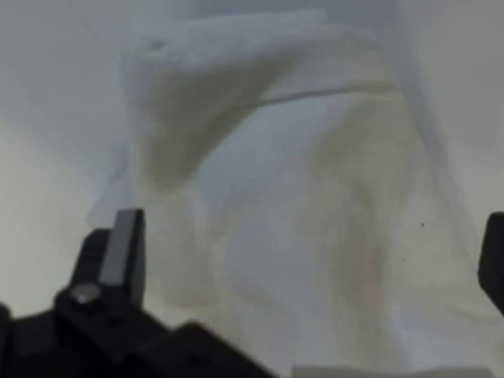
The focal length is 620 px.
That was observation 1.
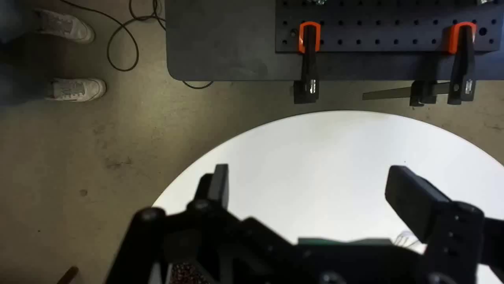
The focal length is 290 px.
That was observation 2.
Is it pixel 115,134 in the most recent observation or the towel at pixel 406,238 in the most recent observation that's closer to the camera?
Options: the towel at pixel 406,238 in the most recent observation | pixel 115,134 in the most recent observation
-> the towel at pixel 406,238 in the most recent observation
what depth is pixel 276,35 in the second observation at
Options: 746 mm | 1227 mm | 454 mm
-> 454 mm
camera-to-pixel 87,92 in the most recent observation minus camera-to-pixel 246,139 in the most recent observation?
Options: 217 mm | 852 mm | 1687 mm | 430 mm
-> 852 mm
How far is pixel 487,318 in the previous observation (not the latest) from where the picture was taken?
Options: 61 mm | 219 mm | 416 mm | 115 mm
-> 219 mm
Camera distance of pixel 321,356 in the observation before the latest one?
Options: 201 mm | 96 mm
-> 201 mm
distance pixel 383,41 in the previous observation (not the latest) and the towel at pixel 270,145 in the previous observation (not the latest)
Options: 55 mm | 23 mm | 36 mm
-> 55 mm
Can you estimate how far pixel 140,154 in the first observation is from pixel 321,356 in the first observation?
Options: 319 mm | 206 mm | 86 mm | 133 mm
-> 86 mm
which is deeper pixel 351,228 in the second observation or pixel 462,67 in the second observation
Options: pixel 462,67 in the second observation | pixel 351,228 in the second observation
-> pixel 351,228 in the second observation
